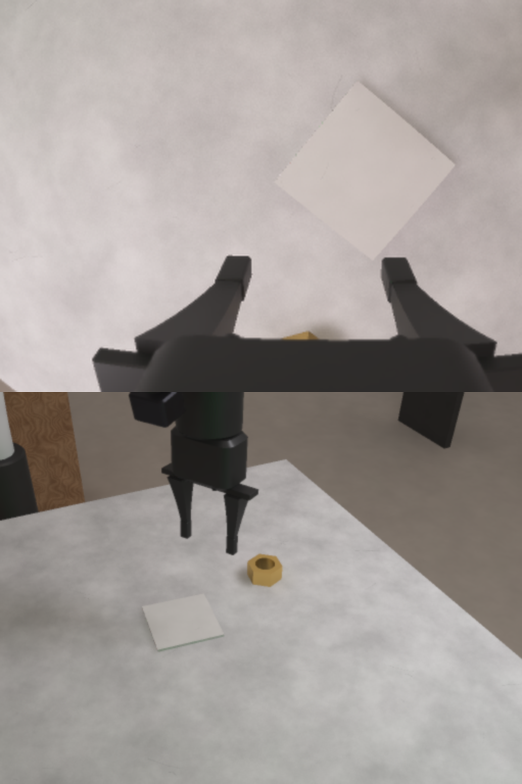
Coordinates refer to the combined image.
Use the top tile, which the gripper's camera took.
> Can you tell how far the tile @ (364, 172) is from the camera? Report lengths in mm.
259 millimeters
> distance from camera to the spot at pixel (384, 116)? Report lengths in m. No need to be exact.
0.25 meters
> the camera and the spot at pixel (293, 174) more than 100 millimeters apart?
Yes
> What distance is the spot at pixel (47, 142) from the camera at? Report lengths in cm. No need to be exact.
29 centimeters
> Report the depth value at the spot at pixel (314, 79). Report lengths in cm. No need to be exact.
26 centimeters
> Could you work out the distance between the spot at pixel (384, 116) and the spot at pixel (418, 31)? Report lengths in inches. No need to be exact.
2 inches
